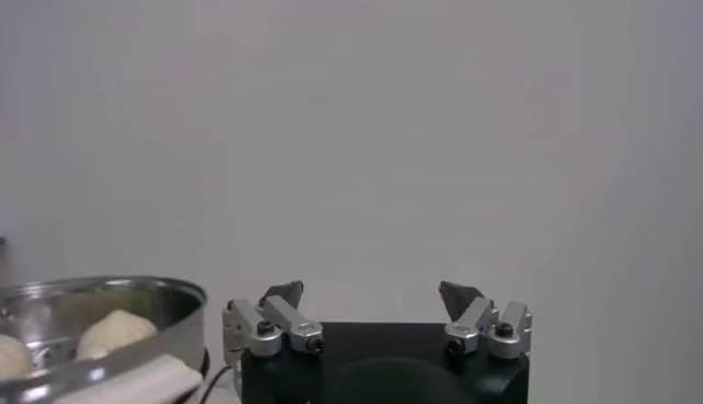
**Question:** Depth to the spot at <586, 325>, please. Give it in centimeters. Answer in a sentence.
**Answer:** Measured from the camera, the spot at <586, 325> is 42.7 cm away.

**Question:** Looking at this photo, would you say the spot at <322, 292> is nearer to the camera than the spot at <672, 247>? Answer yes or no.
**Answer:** no

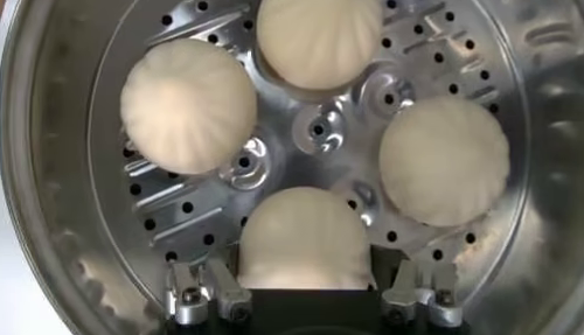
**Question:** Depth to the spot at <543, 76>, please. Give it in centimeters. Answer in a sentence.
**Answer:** Measured from the camera, the spot at <543, 76> is 21.8 cm away.

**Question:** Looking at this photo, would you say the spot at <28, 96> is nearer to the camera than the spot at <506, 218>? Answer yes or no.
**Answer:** yes

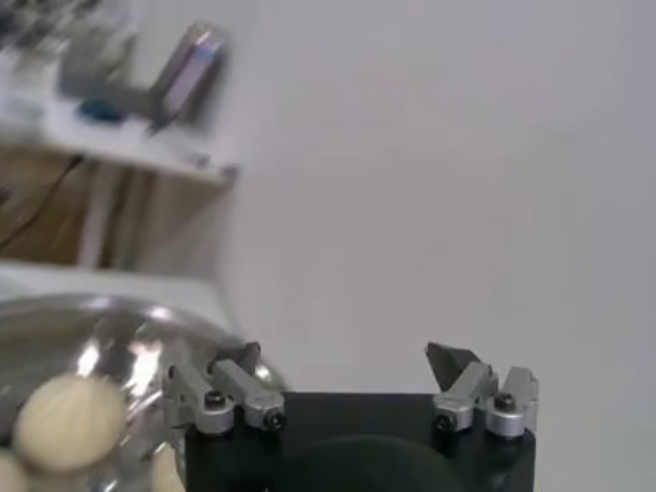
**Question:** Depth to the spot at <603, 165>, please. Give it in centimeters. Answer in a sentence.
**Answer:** Measured from the camera, the spot at <603, 165> is 33.5 cm away.

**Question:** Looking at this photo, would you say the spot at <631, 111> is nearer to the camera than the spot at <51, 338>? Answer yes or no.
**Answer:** yes

